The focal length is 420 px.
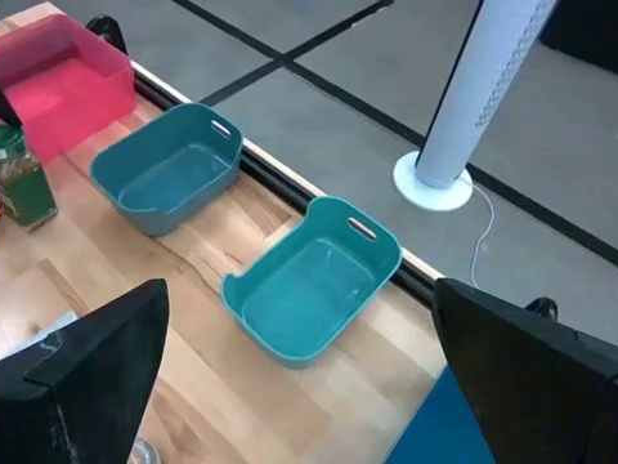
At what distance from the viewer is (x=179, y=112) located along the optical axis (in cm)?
47.8

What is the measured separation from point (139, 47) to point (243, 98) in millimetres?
698

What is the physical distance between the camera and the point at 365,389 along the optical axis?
37.2cm

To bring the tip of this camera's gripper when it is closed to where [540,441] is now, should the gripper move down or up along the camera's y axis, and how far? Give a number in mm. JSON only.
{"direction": "down", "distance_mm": 18}

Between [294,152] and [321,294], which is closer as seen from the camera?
[321,294]

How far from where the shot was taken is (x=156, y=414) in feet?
1.129

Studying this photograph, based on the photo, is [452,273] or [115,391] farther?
[452,273]

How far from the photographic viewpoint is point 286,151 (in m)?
1.717

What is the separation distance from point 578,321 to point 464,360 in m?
1.547

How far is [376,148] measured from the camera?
1764mm

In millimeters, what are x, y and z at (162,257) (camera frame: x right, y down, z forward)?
(-154, 26, 430)

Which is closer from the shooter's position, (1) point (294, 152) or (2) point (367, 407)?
(2) point (367, 407)

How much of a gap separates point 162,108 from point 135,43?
1.874 metres

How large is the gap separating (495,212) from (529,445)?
1675mm

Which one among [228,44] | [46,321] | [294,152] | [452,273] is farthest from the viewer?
[228,44]

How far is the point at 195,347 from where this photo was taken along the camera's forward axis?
1.244 ft

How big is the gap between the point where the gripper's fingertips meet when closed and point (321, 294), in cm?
31.0

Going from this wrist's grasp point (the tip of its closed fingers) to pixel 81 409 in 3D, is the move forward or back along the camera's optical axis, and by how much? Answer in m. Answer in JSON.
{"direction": "back", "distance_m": 0.047}

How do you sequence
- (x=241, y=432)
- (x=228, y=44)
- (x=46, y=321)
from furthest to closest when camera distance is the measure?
1. (x=228, y=44)
2. (x=46, y=321)
3. (x=241, y=432)

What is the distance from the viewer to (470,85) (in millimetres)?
1229

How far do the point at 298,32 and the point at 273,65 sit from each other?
1.058 feet

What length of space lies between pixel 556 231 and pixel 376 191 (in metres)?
0.655

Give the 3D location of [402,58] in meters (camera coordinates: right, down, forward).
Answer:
(0.467, -0.877, 2.162)

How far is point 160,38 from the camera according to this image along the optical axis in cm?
213.7

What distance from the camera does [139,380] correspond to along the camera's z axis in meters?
0.085

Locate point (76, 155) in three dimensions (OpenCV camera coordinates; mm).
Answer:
(-292, -97, 501)

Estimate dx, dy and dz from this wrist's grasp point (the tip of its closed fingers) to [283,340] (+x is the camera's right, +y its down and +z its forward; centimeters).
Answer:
(-2.4, 8.2, 27.8)
